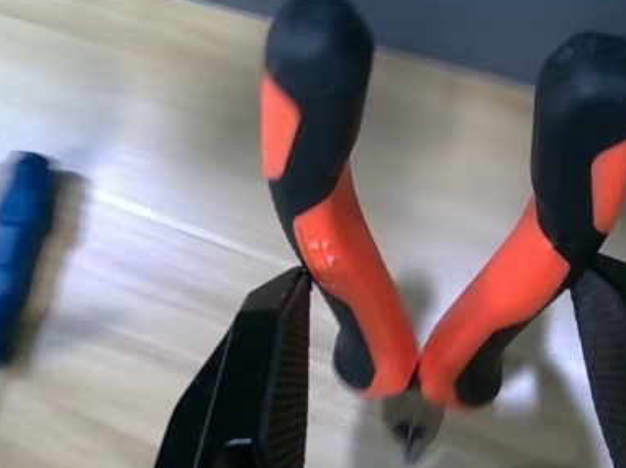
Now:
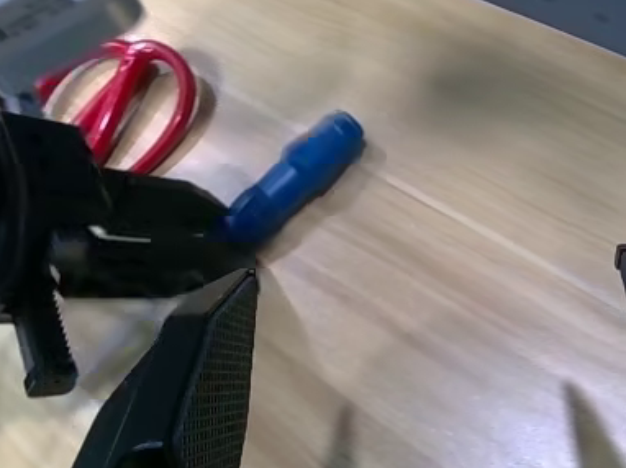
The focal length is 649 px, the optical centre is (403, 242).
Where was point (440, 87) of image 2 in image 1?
[214, 117]
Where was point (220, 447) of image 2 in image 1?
on the gripper
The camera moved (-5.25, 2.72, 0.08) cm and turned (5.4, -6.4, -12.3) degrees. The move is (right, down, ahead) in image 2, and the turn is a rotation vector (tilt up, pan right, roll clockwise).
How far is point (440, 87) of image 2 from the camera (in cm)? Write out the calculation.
In image 1: (214, 117)
Lens distortion: small
Without the rotation = (214, 117) rotated by (-5.4, 6.4, 12.3) degrees = (315, 153)
Shift in x = 315 - 440 = -125 px
Pixels from centre = 315 - 403 = -88 px
Depth = (focal length * move right - pixels from centre * move ahead) / shift = (649 * (-5.25) - (-88) * 0.08) / (-125) = (-3407.25 - (-7.04)) / (-125) = -3400.21 / (-125) = 27.2 cm
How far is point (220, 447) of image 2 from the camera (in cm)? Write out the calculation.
In image 1: it moves with the camera, so can't triangulate
Depth by eye: about 9.7 cm
